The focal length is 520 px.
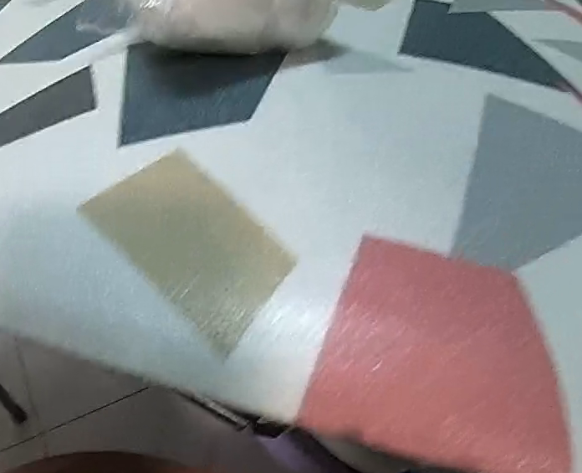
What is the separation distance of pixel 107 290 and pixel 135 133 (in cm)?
9.3

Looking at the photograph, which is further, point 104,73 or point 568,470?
point 104,73

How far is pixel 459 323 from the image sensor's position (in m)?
0.15

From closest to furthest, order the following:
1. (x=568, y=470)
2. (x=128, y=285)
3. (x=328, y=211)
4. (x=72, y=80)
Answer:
(x=568, y=470) → (x=128, y=285) → (x=328, y=211) → (x=72, y=80)

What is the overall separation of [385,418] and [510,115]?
0.18 meters

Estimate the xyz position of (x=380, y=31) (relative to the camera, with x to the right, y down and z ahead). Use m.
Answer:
(0.064, -0.136, 0.320)

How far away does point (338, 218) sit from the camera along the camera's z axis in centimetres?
18.1

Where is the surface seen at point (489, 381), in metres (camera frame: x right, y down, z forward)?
(0.059, 0.038, 0.137)

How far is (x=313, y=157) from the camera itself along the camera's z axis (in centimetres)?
20.8

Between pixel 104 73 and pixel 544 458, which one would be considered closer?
pixel 544 458

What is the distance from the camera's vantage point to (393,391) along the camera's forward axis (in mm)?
137

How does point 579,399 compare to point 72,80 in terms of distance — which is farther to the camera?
point 72,80

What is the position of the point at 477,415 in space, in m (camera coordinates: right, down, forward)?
(0.054, 0.047, 0.132)

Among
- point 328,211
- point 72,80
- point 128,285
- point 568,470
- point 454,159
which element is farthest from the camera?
point 72,80

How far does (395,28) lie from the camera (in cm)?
32.6

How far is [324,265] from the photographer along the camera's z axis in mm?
165

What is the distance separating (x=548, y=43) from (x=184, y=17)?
10.70 inches

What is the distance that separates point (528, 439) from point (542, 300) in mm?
49

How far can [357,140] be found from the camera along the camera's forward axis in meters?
0.22

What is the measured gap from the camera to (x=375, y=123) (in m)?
0.23

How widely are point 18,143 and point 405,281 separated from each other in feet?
0.62

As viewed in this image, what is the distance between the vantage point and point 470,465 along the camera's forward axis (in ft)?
0.41

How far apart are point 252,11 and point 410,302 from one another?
6.69 inches
